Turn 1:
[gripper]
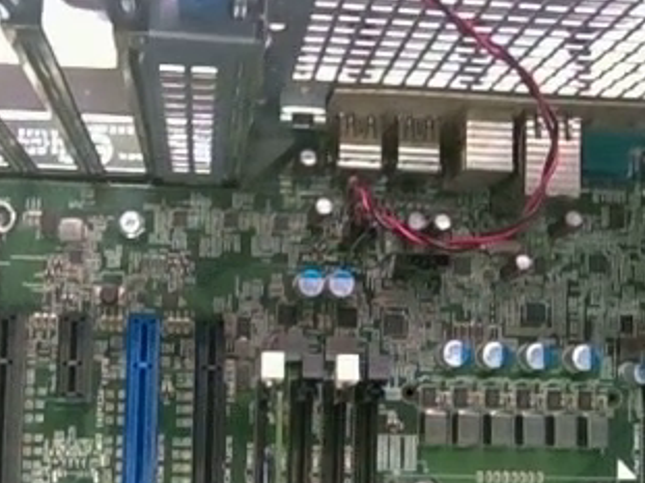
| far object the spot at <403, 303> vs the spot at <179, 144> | the spot at <403, 303> |
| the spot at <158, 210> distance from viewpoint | 25.5cm |
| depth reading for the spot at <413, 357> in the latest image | 25.8cm |
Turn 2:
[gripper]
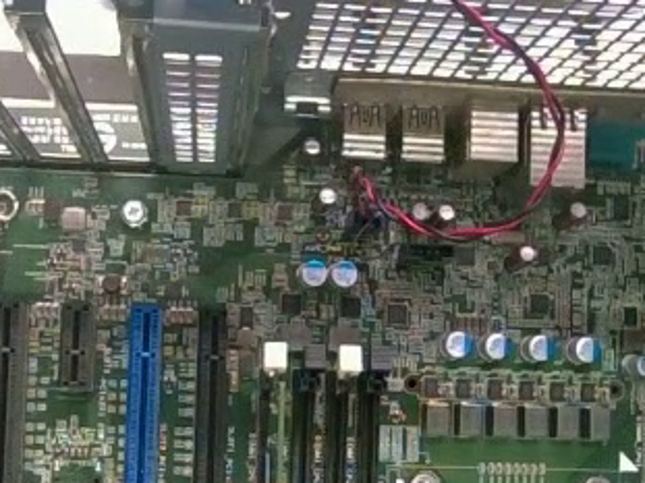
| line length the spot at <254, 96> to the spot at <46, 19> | 5.4cm |
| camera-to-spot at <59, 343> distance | 24.1cm |
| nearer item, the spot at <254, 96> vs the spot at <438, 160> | the spot at <254, 96> |
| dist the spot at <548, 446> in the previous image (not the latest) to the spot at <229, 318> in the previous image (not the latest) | 10.7cm |
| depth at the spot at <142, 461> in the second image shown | 23.5cm |
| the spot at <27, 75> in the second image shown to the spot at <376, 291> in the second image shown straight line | 12.5cm |
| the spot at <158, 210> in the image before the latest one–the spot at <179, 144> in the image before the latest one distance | 4.2cm |
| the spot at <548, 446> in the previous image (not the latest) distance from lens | 25.5cm |
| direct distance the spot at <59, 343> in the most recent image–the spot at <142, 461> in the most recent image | 4.4cm |
